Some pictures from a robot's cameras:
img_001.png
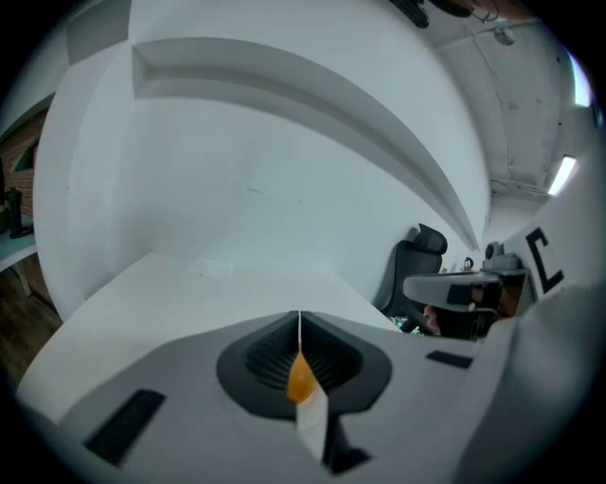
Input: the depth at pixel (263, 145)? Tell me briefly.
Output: About 41.4 centimetres.
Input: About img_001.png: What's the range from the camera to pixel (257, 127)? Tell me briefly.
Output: Depth: 38.8 centimetres.
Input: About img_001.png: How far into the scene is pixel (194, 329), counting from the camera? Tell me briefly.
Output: I'd estimate 20.5 centimetres.
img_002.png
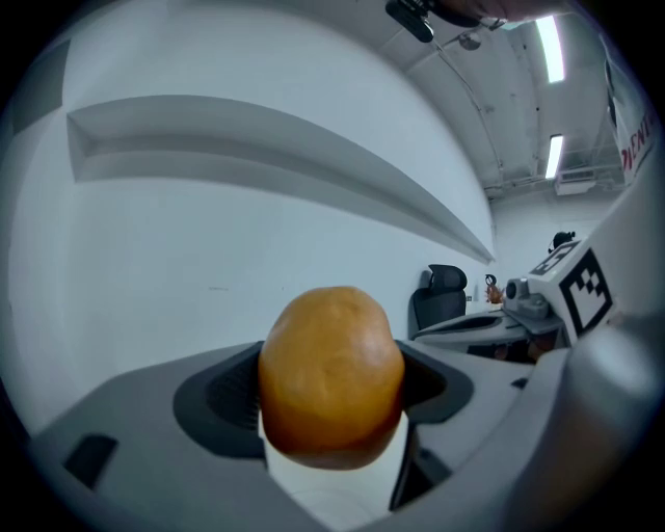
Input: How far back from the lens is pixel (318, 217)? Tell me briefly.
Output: It's about 49.6 centimetres away.
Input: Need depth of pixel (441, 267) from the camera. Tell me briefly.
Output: Pixel (441, 267) sits about 81.4 centimetres away.
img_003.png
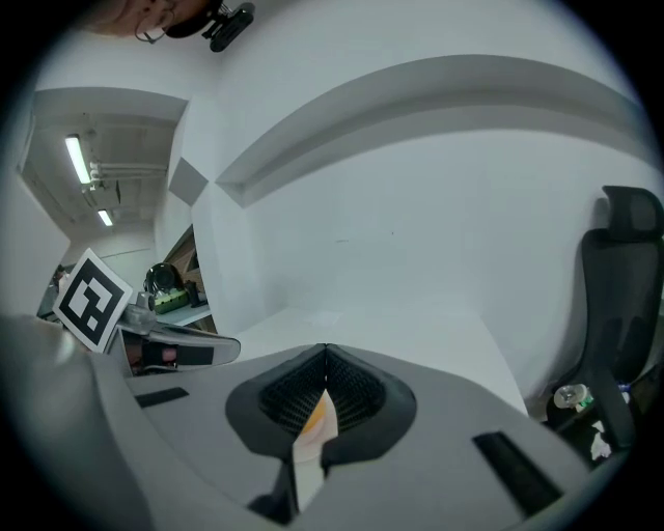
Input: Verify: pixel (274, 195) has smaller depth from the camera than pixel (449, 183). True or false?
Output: False
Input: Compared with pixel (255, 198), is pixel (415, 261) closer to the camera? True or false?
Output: True
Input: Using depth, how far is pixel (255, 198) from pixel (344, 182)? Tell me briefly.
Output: About 49.6 centimetres.
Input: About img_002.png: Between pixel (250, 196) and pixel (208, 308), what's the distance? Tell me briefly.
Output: My estimate is 31.5 centimetres.
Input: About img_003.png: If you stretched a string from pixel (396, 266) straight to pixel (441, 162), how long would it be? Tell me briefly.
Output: Estimated: 33.5 centimetres.
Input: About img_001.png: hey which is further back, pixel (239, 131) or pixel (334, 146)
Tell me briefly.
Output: Pixel (334, 146) sits farther back.
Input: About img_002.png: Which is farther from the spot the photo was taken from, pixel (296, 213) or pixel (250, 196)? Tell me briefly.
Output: Pixel (296, 213), by depth.
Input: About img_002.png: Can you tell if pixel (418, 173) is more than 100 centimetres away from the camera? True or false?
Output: False
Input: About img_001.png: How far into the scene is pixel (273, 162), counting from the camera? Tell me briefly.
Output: 44.2 centimetres.
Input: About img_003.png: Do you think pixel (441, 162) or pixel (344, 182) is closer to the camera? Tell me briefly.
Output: I'd say pixel (441, 162).
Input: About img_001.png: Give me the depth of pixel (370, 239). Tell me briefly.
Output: It's 69.3 centimetres away.
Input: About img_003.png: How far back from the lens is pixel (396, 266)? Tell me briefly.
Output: 46.4 centimetres or so.
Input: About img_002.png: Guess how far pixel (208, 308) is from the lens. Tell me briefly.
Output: It's roughly 32.4 centimetres from the lens.
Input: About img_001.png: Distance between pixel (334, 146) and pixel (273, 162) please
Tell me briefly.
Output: My estimate is 25.5 centimetres.
